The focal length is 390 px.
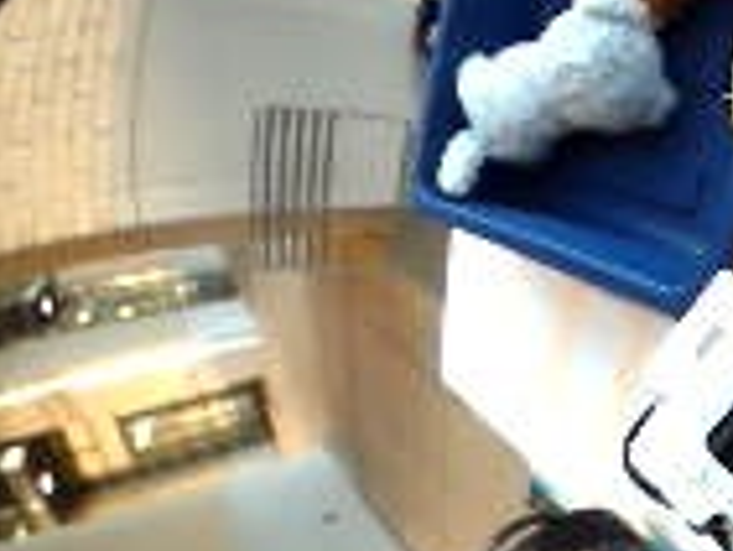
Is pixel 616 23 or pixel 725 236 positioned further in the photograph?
pixel 616 23

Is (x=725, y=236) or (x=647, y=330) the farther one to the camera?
(x=647, y=330)

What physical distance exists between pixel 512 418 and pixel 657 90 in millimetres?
329

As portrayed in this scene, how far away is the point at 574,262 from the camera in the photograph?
0.178 meters

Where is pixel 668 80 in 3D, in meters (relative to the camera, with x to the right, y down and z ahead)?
(0.180, -0.136, 0.190)

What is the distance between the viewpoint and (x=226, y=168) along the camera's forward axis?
125.9cm

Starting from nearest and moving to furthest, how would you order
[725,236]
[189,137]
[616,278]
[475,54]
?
[725,236], [616,278], [475,54], [189,137]

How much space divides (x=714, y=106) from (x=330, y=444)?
14.684 ft

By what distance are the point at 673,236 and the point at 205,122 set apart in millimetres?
1292

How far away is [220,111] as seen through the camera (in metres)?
1.207

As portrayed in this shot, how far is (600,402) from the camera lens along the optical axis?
266 millimetres

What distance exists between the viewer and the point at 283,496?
369.9 centimetres

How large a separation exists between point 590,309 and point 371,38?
1361 mm

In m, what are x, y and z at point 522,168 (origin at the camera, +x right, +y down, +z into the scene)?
(0.123, -0.091, 0.305)

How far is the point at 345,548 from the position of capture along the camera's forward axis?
3.074 metres

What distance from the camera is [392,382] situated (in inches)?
97.89

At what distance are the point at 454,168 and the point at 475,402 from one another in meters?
0.276

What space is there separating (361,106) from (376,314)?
1.447 meters

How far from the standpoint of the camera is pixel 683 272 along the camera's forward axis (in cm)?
15.0

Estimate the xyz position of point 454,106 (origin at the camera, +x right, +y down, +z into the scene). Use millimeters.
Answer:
(59, -130, 287)

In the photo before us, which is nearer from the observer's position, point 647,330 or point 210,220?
point 647,330

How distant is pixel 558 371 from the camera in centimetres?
30.7

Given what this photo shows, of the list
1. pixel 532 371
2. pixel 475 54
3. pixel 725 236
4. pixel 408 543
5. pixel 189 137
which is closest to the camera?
pixel 725 236
